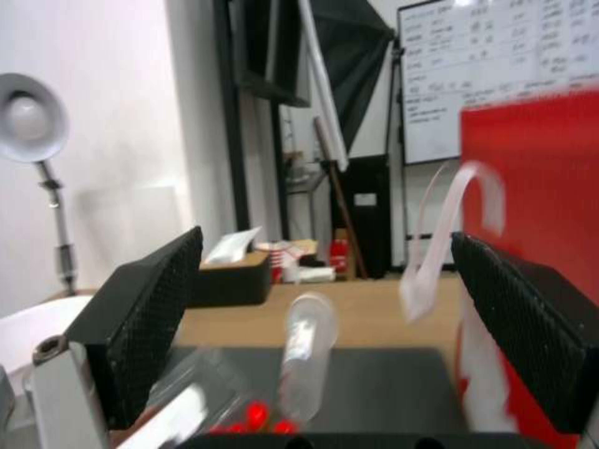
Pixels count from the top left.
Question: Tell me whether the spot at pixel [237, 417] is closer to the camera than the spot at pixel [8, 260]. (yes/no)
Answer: Yes

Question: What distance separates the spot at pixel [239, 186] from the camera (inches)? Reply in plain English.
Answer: The spot at pixel [239, 186] sits 36.4 inches from the camera.

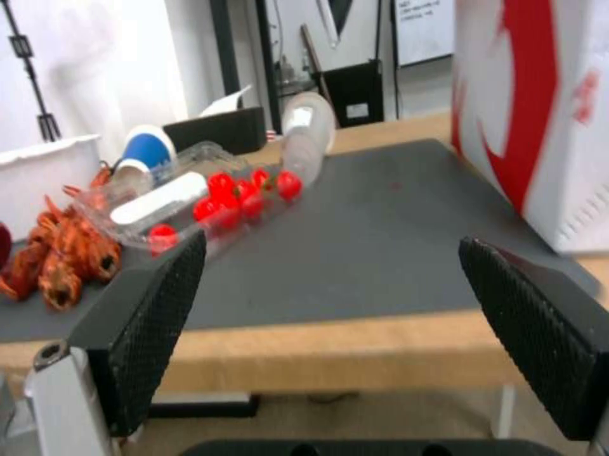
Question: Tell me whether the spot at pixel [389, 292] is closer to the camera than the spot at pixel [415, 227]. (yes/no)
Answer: Yes

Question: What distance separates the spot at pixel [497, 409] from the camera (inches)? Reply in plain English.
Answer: The spot at pixel [497, 409] sits 37.3 inches from the camera.

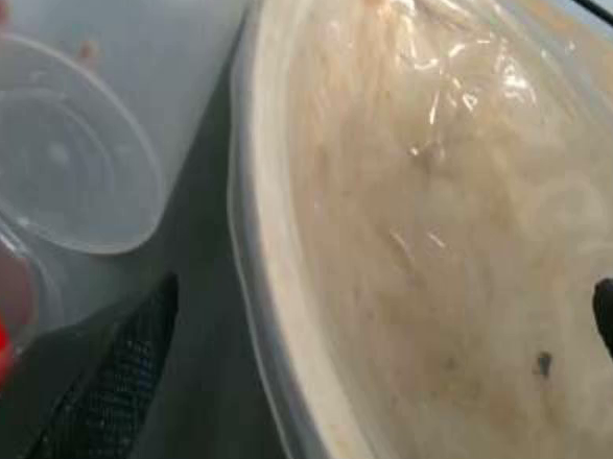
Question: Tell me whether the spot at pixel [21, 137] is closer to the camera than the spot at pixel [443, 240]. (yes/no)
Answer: Yes

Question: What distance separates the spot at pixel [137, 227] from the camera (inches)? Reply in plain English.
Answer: The spot at pixel [137, 227] sits 5.9 inches from the camera.

